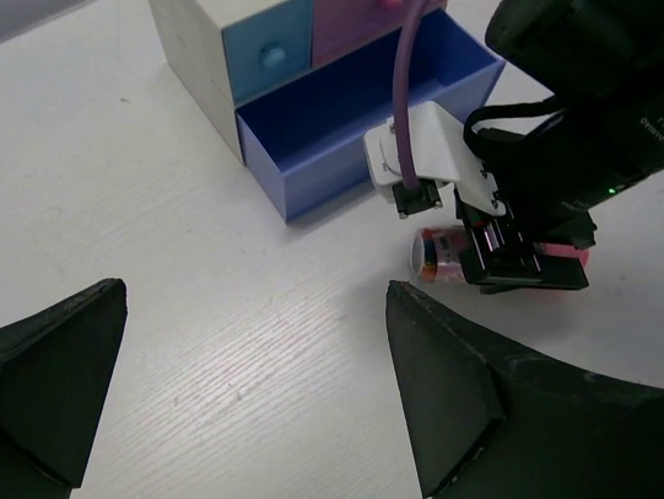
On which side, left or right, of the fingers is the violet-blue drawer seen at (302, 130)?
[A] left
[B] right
[B] right
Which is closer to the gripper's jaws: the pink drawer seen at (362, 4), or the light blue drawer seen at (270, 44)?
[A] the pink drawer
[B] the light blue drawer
[B] the light blue drawer
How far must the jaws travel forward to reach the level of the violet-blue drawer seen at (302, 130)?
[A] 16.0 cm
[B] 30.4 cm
[B] 30.4 cm
